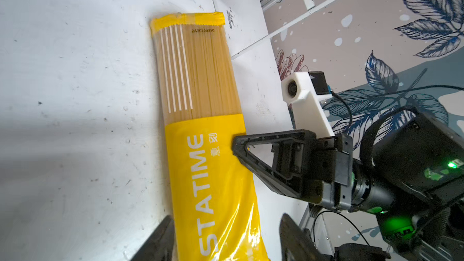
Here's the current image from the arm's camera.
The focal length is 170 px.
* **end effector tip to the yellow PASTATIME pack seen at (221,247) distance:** 78 millimetres
